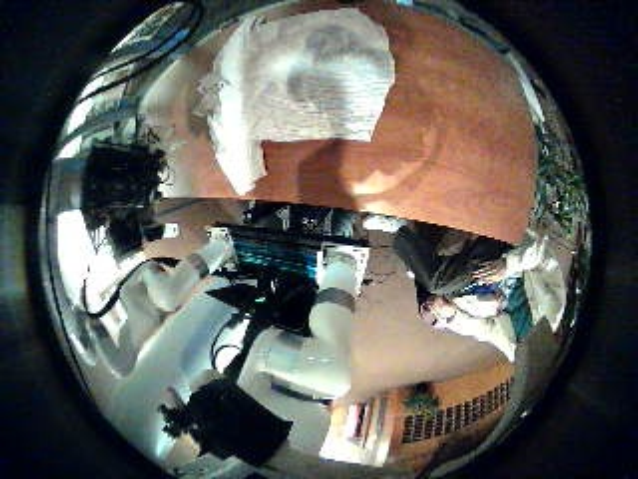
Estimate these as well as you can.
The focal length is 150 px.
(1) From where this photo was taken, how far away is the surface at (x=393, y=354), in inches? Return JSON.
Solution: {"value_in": 67.5}
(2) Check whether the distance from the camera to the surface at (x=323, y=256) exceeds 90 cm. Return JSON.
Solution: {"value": false}
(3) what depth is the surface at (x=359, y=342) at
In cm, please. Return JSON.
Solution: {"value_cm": 174.1}
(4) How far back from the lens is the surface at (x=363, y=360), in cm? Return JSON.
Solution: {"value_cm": 195.8}
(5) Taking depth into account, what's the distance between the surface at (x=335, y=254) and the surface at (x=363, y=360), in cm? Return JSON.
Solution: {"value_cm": 264.6}
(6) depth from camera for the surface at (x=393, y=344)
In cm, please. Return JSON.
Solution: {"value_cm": 160.7}
